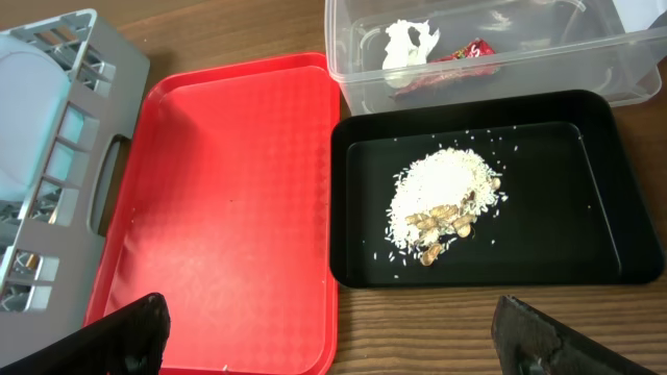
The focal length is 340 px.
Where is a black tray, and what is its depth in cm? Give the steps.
Pixel: (570, 233)
Opposite edges: (494, 100), (497, 283)
Size in pixels = √((497 - 494)² + (283 - 100)²) = 183 px
Actual size ≈ 18.3 cm
Distance from the camera = focal length · actual size / size in pixels = 340 · 18.3 / 183 = 34.0 cm
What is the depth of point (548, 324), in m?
0.073
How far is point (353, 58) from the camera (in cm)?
44.8
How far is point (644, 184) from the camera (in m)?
0.316
